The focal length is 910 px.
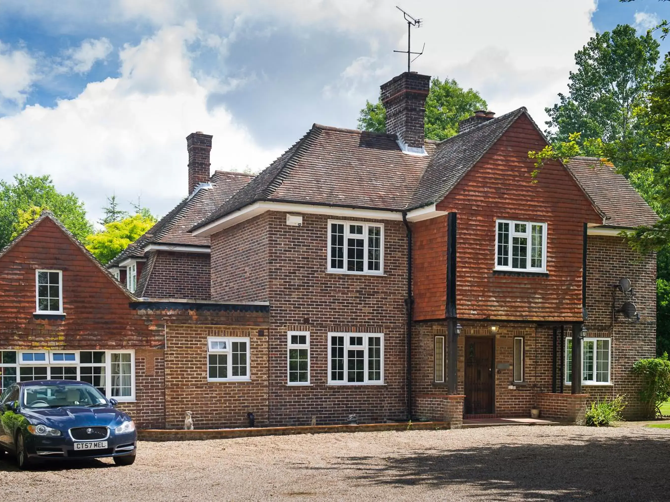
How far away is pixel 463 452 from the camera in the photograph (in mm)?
17423

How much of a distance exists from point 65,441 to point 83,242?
5399 cm

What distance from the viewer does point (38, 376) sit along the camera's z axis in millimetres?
20698

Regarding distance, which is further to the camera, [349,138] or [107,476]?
[349,138]

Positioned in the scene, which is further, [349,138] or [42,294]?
[349,138]

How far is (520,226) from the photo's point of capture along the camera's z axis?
24470 millimetres

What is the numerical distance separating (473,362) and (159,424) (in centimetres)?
894

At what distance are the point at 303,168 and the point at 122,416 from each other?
10.9 metres

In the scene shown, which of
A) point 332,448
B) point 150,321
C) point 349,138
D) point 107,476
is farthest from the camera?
point 349,138

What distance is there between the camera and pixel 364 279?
24.4m

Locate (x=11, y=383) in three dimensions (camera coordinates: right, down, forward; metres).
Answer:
(-7.30, 2.99, 20.57)

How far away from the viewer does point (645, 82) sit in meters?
59.3

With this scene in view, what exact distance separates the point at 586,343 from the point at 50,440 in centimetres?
1739

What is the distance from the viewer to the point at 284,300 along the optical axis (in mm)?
23423

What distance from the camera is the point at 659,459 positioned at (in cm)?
1617

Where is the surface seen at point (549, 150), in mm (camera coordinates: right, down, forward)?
(5076, -2395, 21737)

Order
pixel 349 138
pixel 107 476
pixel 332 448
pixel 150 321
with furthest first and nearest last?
pixel 349 138 > pixel 150 321 > pixel 332 448 > pixel 107 476

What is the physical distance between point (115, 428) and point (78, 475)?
1.09 m

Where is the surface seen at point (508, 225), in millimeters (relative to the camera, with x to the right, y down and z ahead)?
(4618, -685, 24341)

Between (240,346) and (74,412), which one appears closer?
(74,412)

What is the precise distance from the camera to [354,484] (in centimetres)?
1324

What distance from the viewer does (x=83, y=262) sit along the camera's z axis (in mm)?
21319

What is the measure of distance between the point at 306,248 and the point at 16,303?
287 inches
